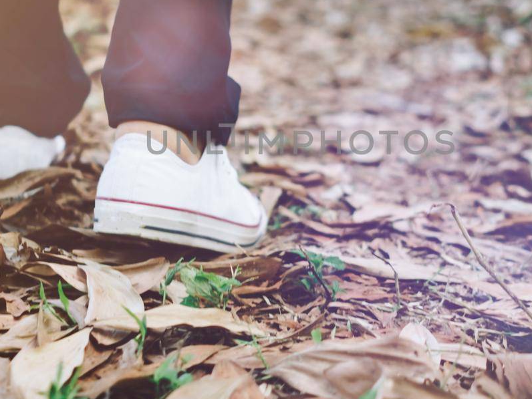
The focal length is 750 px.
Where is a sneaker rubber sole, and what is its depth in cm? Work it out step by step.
Location: (173, 224)
Edge pixels: (94, 212), (258, 237)
Apparent size = sqrt((258 - 94)^2 + (237 - 212)^2) = 166 px
Actual size: about 16.8 cm
Depth = focal length * actual size / apparent size = 750 * 16.8 / 166 = 75.9 cm
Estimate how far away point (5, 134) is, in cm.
89.8
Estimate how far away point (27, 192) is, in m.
0.862
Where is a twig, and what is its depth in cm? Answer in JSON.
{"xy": [515, 298], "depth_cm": 66.5}
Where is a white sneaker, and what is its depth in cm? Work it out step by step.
Location: (175, 196)
Edge pixels: (100, 180), (267, 220)
Apparent size = sqrt((267 - 100)^2 + (220 - 180)^2) = 172 px
Actual size: about 17.4 cm
Depth = focal length * actual size / apparent size = 750 * 17.4 / 172 = 75.9 cm
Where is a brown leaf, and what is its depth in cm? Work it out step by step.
Location: (180, 317)
Edge pixels: (99, 319), (264, 333)
Apparent size = sqrt((264 - 99)^2 + (333 - 319)^2) = 166 px
Actual size: about 14.3 cm
Depth = focal length * actual size / apparent size = 750 * 14.3 / 166 = 64.6 cm
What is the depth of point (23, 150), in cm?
89.8
